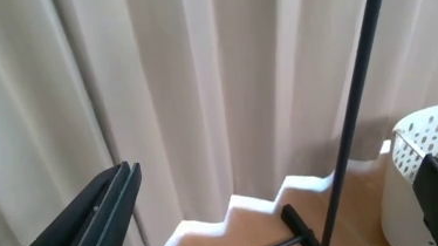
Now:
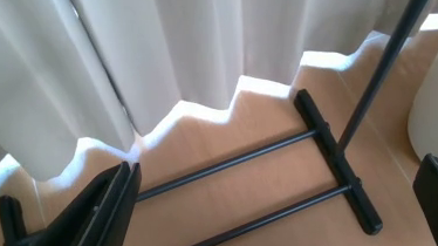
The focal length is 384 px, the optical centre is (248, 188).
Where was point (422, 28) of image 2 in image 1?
[381, 152]
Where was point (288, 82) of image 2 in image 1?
[273, 199]
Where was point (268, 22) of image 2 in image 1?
[252, 152]
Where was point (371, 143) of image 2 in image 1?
[353, 244]
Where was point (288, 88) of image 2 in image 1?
[274, 204]
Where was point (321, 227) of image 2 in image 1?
out of view
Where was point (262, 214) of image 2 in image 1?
out of view
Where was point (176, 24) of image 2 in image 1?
[179, 156]
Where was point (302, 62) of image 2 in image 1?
[285, 184]
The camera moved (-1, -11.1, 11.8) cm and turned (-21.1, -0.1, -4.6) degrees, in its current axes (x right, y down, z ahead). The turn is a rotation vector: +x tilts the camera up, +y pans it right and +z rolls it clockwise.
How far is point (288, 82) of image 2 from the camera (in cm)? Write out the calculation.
In image 1: (273, 199)
Lens distortion: small
Without the rotation = (273, 199) rotated by (21.1, 0.1, 4.6) degrees = (280, 55)
Disparity in y = 55 - 82 = -27 px
Pixels from centre = 55 - 188 = -133 px
Depth = (focal length · move down - pixels from centre · move ahead) / disparity = (384 · (-11.1) - (-133) · 11.8) / (-27) = (-4262.4 - (-1569.4)) / (-27) = -2693 / (-27) = 99.7 cm
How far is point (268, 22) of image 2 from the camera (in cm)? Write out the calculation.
In image 1: (252, 152)
Lens distortion: small
Without the rotation = (252, 152) rotated by (21.1, 0.1, 4.6) degrees = (263, -2)
Disparity in y = -2 - 22 = -24 px
Pixels from centre = -2 - 188 = -190 px
Depth = (focal length · move down - pixels from centre · move ahead) / disparity = (384 · (-11.1) - (-190) · 11.8) / (-24) = (-4262.4 - (-2242)) / (-24) = -2020.4 / (-24) = 84.2 cm
